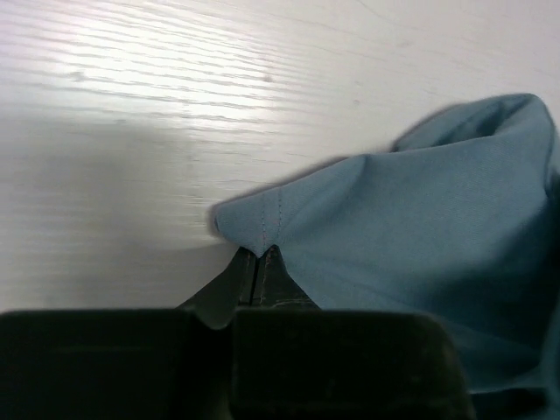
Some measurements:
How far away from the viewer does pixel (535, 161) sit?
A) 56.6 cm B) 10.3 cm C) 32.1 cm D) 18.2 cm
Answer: D
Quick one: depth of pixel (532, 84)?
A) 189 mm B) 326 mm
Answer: A
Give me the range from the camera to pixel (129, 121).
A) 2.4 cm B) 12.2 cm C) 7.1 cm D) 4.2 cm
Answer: B
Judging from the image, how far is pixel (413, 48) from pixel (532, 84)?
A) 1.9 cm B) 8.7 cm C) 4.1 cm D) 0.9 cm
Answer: B
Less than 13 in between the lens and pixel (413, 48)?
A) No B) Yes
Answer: B
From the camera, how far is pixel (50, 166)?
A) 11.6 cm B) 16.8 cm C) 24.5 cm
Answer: A
